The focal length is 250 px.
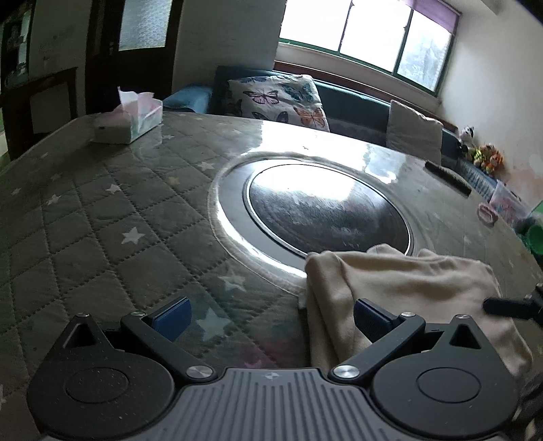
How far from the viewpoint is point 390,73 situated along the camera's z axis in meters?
2.151

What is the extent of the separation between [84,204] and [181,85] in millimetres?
1874

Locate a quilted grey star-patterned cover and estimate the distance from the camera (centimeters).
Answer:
[102, 210], 22.4 centimeters

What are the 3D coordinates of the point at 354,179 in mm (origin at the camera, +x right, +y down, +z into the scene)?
(139, -100, 405)

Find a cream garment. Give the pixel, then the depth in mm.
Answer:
(407, 292), 193 mm

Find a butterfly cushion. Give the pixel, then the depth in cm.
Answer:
(278, 98), 139.5 cm

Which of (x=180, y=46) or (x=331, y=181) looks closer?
(x=331, y=181)

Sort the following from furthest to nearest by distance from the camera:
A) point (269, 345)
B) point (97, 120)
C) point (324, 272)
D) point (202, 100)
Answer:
1. point (202, 100)
2. point (97, 120)
3. point (324, 272)
4. point (269, 345)

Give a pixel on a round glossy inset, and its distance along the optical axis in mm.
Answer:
(326,207), 314 mm

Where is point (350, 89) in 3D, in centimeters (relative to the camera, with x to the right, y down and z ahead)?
(66.5, -126.8, 180.1)

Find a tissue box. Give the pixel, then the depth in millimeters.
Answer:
(131, 120), 328 millimeters

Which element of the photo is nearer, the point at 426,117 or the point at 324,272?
the point at 324,272

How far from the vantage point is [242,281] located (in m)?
0.198

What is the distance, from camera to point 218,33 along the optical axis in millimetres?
1370

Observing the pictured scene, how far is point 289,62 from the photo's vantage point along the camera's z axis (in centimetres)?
201.0

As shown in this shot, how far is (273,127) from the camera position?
0.523 m

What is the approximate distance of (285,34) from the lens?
1.918 metres

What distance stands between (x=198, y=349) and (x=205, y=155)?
0.292m

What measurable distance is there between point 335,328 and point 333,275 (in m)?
0.041

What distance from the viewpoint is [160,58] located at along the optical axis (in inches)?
59.93

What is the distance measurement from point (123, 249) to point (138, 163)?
6.77 inches

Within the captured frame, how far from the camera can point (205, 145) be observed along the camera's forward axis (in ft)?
1.279
